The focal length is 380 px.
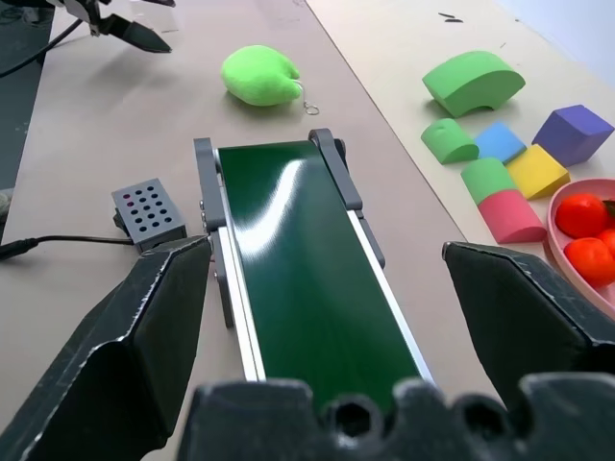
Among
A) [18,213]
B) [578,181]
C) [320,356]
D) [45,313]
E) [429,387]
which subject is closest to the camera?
[429,387]

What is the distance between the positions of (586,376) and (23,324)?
12.33 inches

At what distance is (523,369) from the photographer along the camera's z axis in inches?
2.77

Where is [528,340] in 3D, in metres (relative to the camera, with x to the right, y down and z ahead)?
(0.041, 0.020, 0.069)

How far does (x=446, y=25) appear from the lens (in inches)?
25.69

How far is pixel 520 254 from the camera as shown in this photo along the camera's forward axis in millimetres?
77

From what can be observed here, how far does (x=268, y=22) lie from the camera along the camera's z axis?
0.599 metres

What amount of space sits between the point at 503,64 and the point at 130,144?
0.434m

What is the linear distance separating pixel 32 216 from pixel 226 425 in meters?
0.346

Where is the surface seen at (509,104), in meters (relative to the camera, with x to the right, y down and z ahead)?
(0.274, -0.164, 0.500)

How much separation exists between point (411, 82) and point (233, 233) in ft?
1.278

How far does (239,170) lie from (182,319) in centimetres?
22.1

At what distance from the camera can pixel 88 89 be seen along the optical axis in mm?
437

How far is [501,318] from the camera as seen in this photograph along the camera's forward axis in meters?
0.077

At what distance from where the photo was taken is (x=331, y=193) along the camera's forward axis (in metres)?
0.282

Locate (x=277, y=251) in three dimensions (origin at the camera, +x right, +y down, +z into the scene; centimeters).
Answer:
(-1.6, 1.4, 24.4)

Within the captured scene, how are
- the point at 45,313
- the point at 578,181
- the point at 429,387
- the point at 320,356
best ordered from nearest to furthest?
the point at 429,387 < the point at 320,356 < the point at 45,313 < the point at 578,181

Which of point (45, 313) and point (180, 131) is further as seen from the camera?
point (180, 131)

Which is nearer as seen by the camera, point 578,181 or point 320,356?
point 320,356

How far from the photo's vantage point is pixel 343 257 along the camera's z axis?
246 millimetres

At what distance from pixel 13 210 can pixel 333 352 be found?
0.292 metres

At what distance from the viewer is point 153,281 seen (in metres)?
0.068

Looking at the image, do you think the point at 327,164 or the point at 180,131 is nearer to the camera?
the point at 327,164
